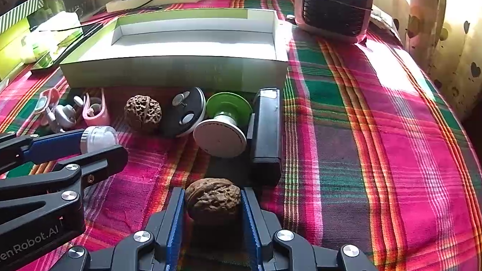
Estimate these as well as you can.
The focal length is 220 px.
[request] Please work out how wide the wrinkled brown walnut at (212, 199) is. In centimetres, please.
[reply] 2.8 centimetres.
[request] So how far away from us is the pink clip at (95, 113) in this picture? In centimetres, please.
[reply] 17.7 centimetres.
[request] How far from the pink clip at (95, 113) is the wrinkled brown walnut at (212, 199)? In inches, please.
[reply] 5.3 inches.
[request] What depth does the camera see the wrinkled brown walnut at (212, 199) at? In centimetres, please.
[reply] 10.6 centimetres.
